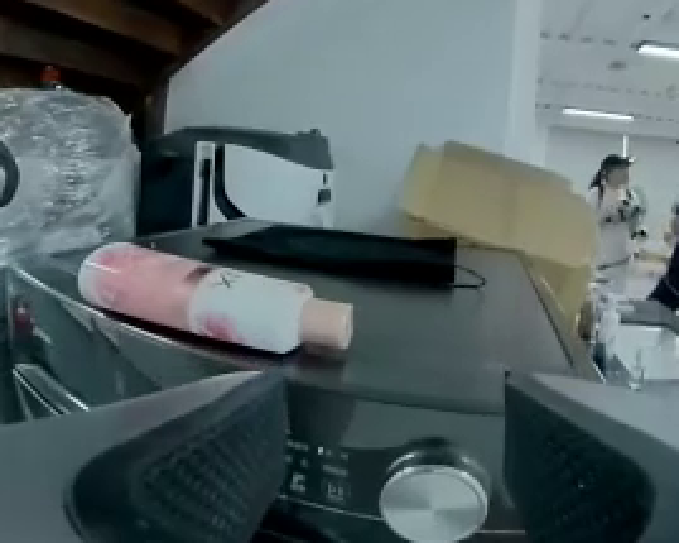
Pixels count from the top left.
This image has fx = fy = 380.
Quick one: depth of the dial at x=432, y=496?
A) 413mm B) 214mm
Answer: B) 214mm
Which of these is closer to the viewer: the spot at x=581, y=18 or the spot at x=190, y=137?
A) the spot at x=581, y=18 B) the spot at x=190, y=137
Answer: B) the spot at x=190, y=137
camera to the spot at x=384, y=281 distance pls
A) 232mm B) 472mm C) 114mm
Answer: B) 472mm
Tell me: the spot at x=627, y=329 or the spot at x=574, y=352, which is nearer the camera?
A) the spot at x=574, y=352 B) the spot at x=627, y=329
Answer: A) the spot at x=574, y=352
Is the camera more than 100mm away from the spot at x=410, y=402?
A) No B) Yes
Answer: B) Yes
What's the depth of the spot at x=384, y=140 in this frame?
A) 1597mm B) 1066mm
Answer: A) 1597mm
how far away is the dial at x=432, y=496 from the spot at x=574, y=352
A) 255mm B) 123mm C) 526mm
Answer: B) 123mm
